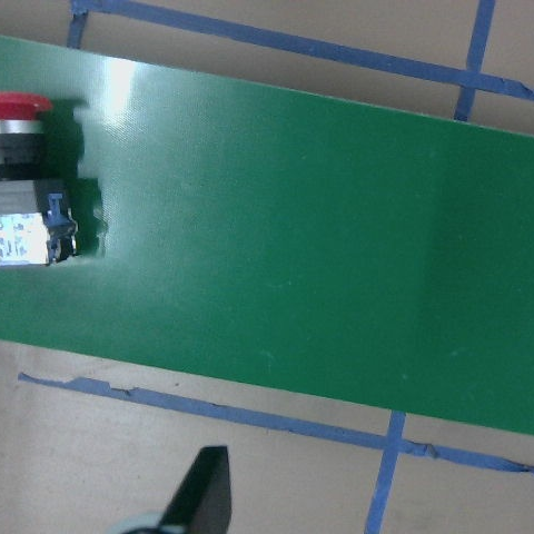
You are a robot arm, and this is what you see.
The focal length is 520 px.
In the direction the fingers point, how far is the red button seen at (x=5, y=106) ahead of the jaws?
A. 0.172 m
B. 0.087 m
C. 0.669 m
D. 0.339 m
B. 0.087 m
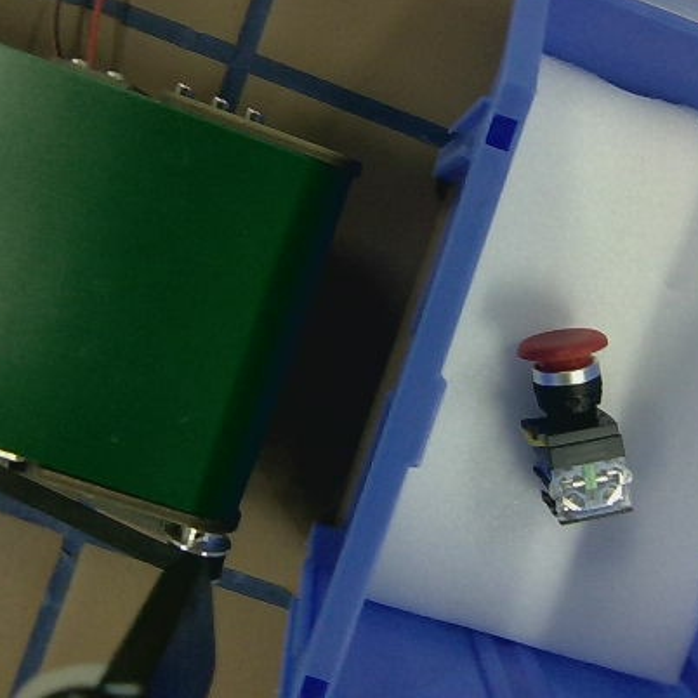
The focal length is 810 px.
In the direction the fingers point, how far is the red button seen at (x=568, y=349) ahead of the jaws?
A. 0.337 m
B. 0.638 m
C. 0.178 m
C. 0.178 m
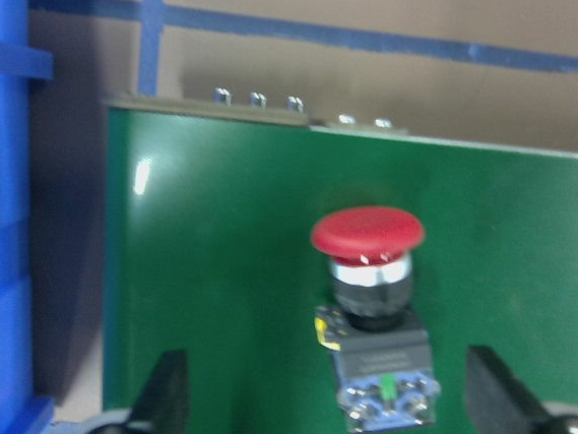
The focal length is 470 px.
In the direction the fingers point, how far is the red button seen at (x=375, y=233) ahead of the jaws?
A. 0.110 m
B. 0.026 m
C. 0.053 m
B. 0.026 m
